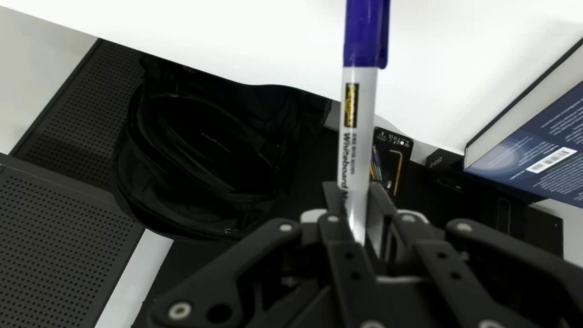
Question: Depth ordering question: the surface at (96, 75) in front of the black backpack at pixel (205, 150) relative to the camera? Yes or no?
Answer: no

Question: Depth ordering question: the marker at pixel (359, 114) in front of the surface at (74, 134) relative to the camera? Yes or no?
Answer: yes

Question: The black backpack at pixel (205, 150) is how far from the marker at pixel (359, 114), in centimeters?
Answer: Around 43.9 cm.

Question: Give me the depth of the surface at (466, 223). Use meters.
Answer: The depth is 0.120 m.

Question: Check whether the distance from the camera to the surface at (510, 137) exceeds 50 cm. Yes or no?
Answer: no

